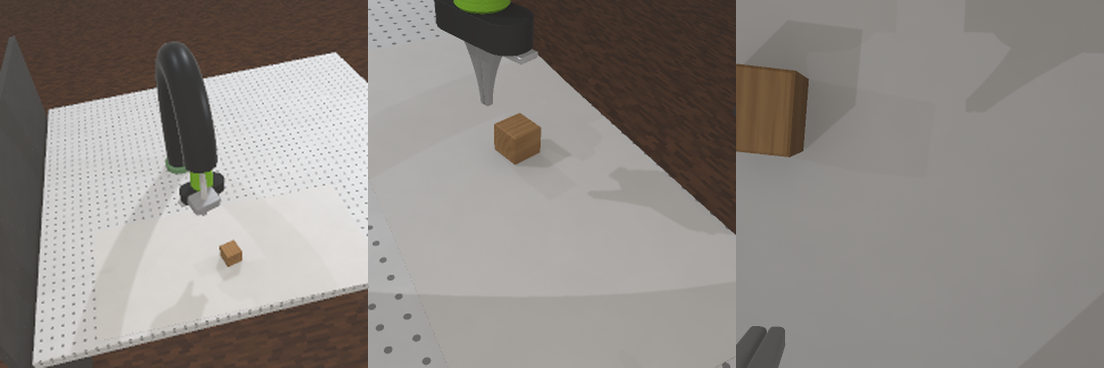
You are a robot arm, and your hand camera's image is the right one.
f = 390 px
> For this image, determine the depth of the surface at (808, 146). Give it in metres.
0.223 m
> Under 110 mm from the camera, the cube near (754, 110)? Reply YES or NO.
NO
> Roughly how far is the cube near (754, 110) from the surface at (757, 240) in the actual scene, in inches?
3.5 in
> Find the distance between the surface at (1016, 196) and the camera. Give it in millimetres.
244 mm
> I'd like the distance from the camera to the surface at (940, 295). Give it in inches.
9.8 in
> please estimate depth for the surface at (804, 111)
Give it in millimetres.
211 mm
